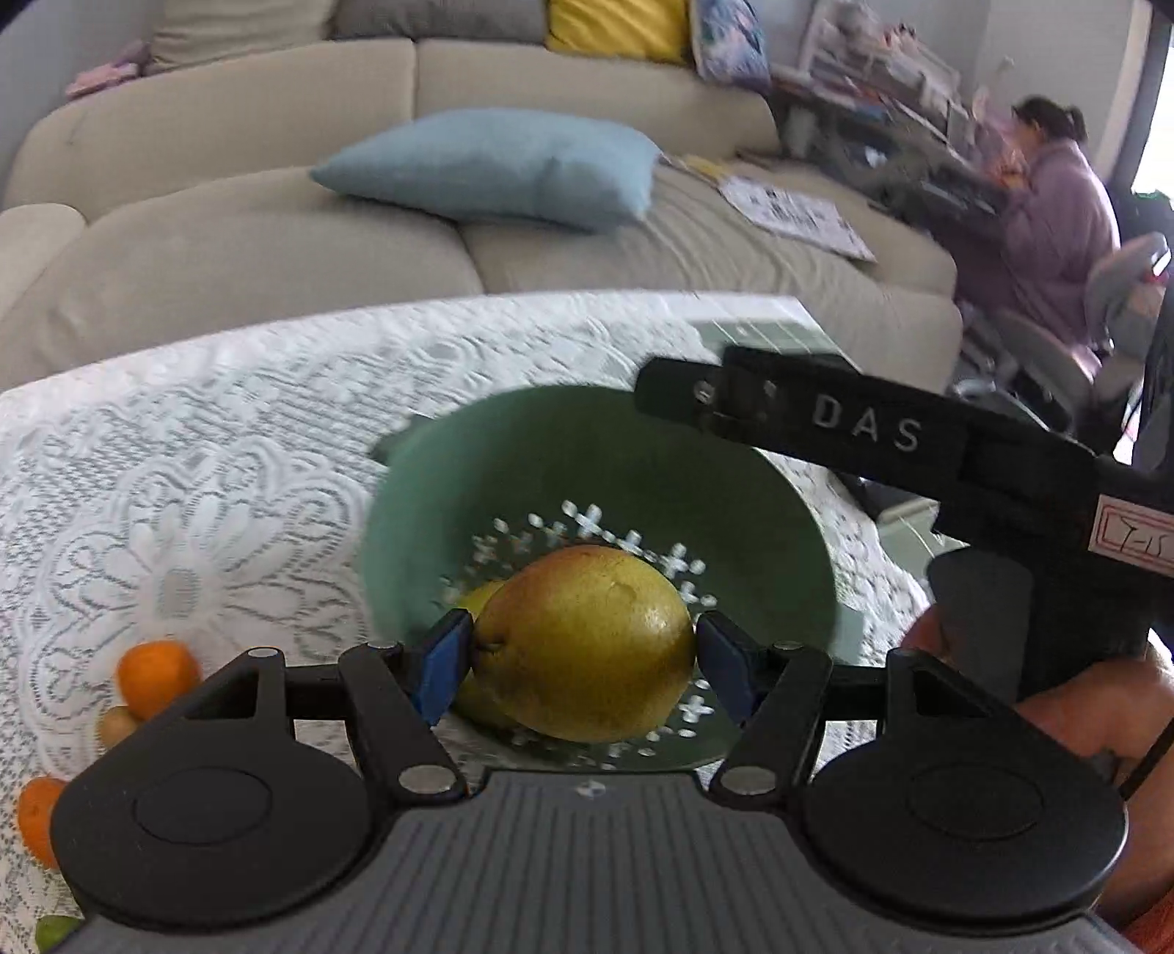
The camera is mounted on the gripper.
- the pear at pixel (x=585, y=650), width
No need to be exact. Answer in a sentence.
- I'd estimate 54 millimeters.
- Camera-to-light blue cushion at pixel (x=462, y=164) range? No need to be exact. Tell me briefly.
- Looks like 584 millimeters.
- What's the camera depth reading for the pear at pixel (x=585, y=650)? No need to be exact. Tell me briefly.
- Maybe 123 millimeters.
